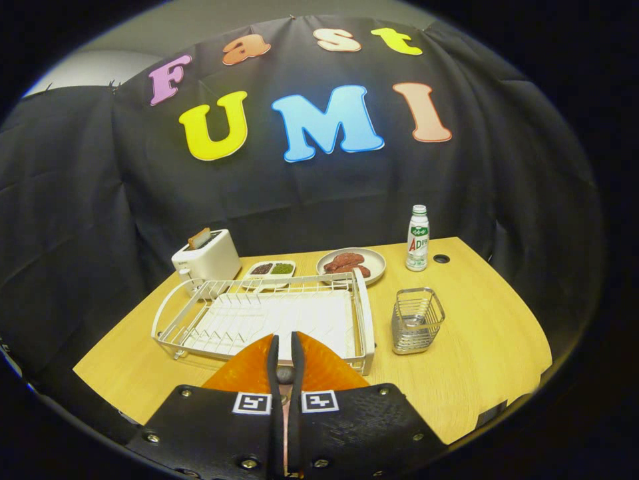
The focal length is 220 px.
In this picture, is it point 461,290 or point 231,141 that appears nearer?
point 461,290

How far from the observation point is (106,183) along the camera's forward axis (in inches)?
23.48

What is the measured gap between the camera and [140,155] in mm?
664

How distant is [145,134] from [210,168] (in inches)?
17.01

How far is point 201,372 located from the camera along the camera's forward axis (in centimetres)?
29.4

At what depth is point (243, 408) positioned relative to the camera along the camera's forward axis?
52mm

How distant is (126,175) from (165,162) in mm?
281

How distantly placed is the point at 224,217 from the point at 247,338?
567 mm

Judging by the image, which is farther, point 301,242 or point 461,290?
point 301,242

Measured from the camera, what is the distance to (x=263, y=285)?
1.907 ft

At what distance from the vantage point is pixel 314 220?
2.556 ft

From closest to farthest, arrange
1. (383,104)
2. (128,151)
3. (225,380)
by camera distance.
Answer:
(225,380)
(383,104)
(128,151)

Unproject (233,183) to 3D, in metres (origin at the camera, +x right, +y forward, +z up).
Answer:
(-0.311, 0.736, 0.243)

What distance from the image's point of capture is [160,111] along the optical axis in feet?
1.924

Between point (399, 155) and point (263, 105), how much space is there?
514mm

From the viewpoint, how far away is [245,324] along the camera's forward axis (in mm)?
436

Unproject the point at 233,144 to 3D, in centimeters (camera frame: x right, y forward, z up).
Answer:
(-29.5, 67.7, 40.4)

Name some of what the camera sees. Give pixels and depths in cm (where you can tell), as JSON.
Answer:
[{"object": "orange plate", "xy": [247, 373]}, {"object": "small two-part dish", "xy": [271, 269], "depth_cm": 67.9}, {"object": "rack", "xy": [363, 313], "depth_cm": 29.6}, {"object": "white toaster", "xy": [207, 257], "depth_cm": 53.4}, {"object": "table", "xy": [486, 347]}, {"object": "wire basket", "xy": [418, 320]}]
